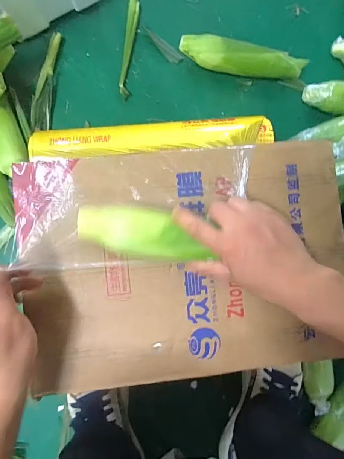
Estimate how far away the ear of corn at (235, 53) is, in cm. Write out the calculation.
Edges: (179, 44), (302, 72)
Real size ≈ 25.0 cm
Apparent size = √((302 − 179)² + (72 − 44)²) = 126 px
Focal length ≈ 290 px
Distance = focal length × real size ÷ apparent size = 290 × 25.0 ÷ 126 = 57.5 cm
